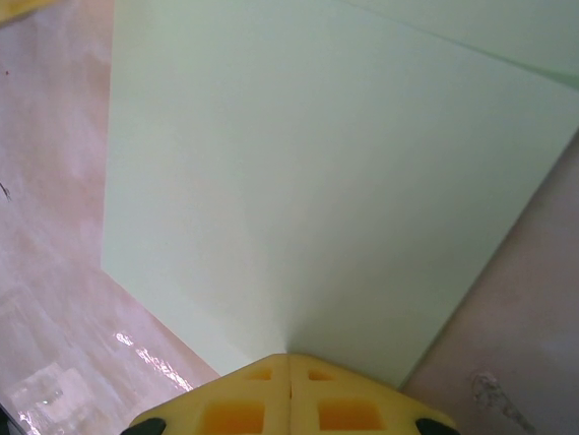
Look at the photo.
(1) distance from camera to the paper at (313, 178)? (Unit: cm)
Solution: about 7.6cm
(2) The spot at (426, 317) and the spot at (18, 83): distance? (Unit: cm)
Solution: about 14.2cm
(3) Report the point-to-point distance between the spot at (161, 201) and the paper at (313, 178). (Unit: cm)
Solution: about 4.7cm
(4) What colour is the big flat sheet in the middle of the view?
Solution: Pale green
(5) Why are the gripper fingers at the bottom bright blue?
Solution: They're yellow, not blue.
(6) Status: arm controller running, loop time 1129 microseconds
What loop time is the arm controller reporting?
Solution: The arm controller reports a loop time of 1129 microseconds.
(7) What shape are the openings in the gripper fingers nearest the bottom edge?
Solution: They are roughly rectangular, with slanted sides.
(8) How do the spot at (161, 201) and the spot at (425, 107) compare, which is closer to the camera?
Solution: the spot at (425, 107)
